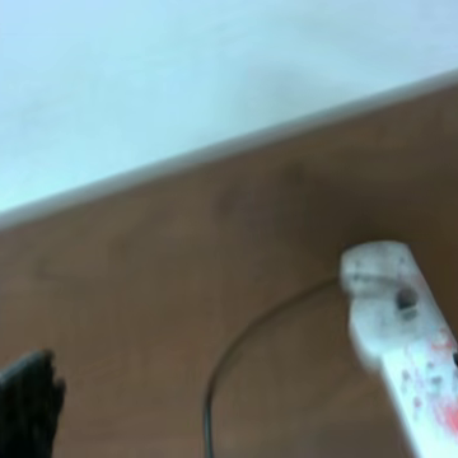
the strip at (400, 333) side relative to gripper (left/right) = Right
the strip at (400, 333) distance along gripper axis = 8 inches
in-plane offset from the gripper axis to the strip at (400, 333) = Right 5 inches, down 6 inches
